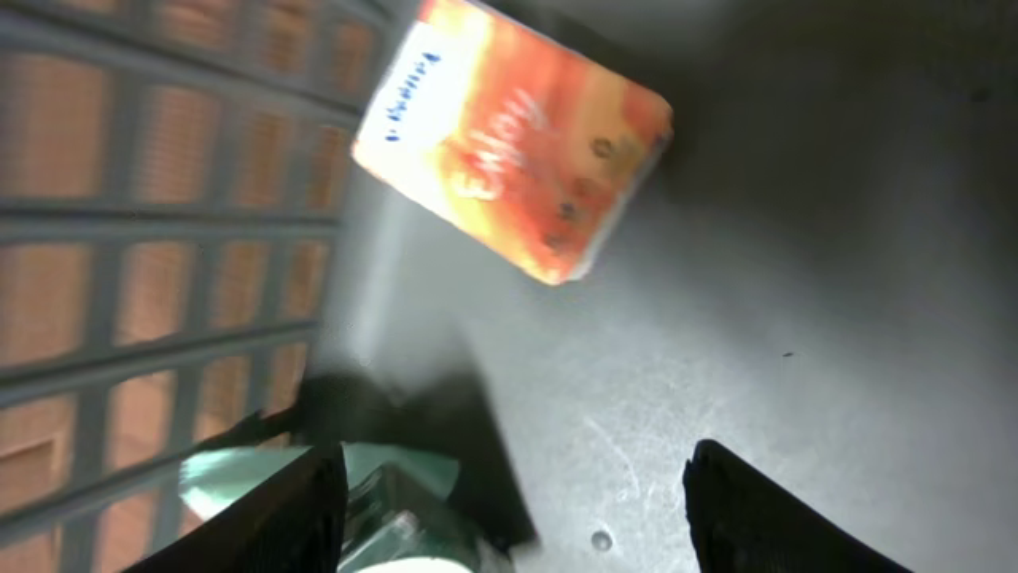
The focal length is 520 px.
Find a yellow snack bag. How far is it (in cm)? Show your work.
Location: (514, 136)
Opposite edges: (386, 73), (626, 202)
Apparent size = √((626 - 386)² + (202 - 73)²) = 272 px
Real size ≈ 7.5 cm
Depth = focal length · real size / apparent size = 520 · 7.5 / 272 = 14.3 cm
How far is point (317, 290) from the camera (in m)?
0.175
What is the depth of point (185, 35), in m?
0.110
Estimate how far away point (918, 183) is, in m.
0.128
